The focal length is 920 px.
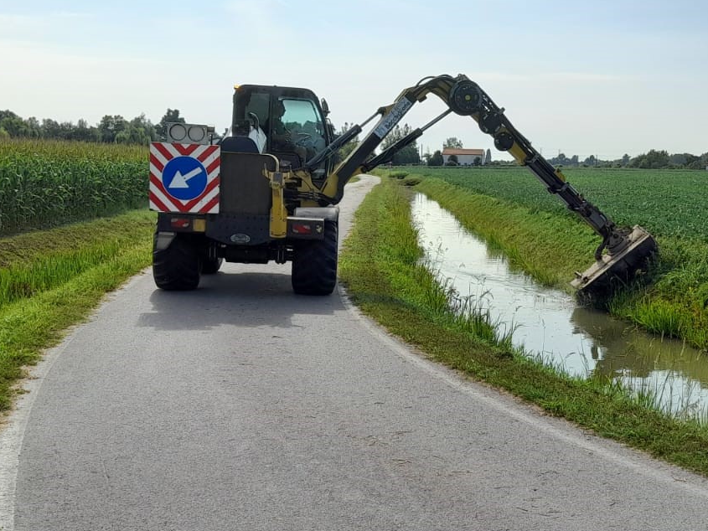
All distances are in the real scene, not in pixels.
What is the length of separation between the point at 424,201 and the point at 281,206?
1545 inches

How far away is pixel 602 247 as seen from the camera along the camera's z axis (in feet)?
48.9

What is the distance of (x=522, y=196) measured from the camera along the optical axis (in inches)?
1310

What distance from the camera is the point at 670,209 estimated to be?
23000 mm

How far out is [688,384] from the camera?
33.4 ft

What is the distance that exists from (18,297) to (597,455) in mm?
9209

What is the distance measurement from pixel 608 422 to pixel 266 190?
271 inches

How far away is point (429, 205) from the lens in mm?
47276

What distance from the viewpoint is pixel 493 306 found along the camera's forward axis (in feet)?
50.1

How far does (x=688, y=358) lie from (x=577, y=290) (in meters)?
3.59

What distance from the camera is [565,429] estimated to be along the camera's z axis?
6.54m

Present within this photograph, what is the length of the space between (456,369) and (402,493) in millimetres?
3290

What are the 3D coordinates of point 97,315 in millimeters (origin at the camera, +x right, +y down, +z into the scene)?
(-2973, 580, 11036)

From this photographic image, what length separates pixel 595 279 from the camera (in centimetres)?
1443

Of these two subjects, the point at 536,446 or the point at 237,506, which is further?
the point at 536,446

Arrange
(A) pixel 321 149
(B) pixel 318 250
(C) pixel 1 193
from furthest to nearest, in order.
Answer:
(C) pixel 1 193
(A) pixel 321 149
(B) pixel 318 250

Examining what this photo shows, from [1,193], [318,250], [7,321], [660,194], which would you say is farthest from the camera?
[660,194]

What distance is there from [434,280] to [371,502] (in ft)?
36.0

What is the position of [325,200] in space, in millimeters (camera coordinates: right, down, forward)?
(-413, -969, 13779)

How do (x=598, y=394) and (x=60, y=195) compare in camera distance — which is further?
(x=60, y=195)

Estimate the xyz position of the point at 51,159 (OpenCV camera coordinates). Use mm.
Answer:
(-7751, -2737, 24428)

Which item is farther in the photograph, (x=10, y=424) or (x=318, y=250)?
(x=318, y=250)

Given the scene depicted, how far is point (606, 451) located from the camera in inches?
237
